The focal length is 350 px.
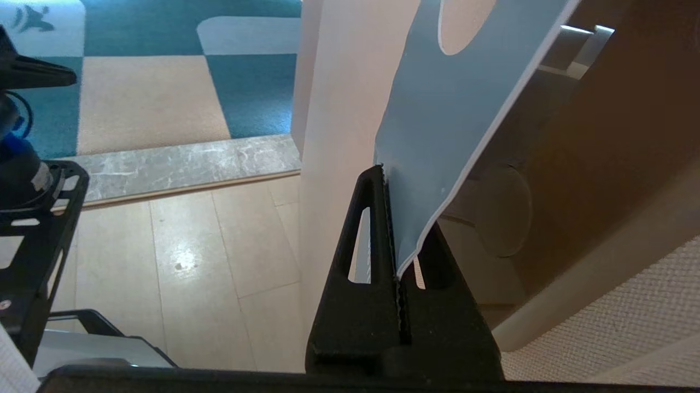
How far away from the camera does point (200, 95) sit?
1.719 meters

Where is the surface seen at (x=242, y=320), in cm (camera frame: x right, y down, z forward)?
(-31.2, 34.6, 100.9)

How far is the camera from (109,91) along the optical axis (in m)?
1.655

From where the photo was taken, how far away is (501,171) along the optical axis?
0.456ft

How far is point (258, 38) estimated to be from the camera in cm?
222.0

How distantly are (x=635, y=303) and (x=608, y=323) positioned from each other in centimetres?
1.2

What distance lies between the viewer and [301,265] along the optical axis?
1114mm

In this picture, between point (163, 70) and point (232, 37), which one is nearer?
point (163, 70)

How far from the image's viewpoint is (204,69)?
1.888 m

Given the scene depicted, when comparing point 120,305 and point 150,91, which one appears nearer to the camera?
point 120,305

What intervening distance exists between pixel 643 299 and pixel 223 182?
1.369 metres

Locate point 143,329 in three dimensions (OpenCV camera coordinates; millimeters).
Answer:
(-570, 356, 962)

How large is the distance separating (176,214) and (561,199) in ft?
4.287

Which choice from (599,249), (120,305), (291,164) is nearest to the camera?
(599,249)

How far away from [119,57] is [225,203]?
123.5 centimetres

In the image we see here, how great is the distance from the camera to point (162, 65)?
1868mm

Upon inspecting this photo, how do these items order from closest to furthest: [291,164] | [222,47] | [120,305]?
[120,305] → [291,164] → [222,47]

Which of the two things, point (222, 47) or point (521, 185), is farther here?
point (222, 47)

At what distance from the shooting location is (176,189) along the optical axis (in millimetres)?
1288

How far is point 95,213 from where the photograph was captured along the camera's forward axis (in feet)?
3.913

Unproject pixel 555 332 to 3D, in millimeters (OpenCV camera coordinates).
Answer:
(74, 49, 130)

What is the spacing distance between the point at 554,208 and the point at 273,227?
3.871ft

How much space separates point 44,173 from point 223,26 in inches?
81.82
